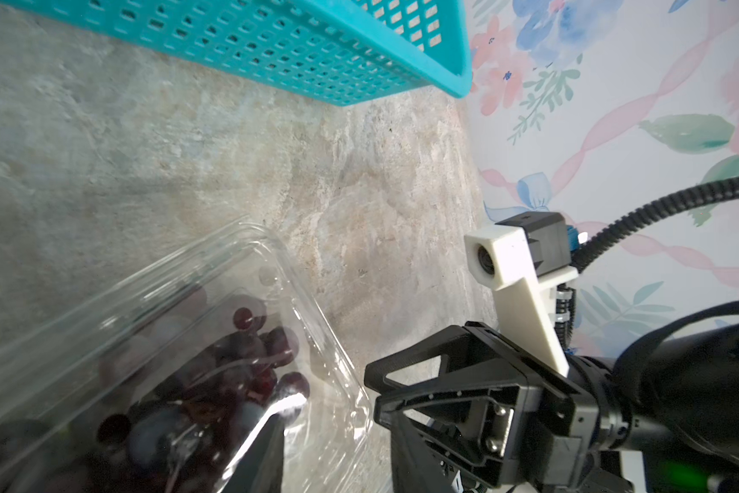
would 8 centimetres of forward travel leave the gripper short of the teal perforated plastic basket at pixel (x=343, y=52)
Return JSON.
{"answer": true}
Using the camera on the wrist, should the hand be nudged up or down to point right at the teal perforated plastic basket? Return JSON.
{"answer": "up"}
